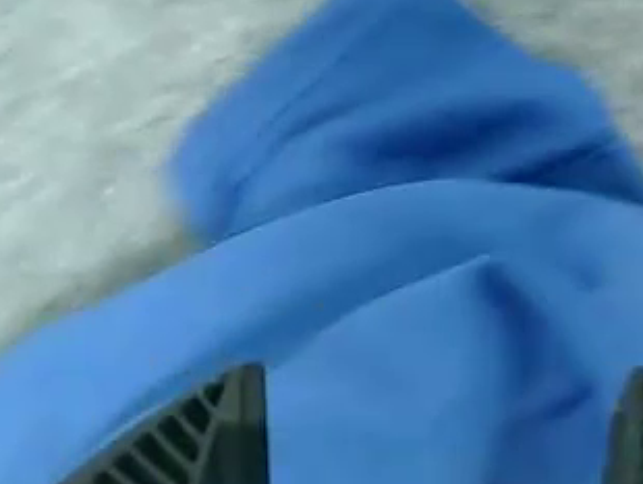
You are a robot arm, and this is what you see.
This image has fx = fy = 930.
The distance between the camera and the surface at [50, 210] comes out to 11.4 inches.
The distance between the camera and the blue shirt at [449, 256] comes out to 10.2 inches.
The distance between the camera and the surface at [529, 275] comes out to 10.1 inches.
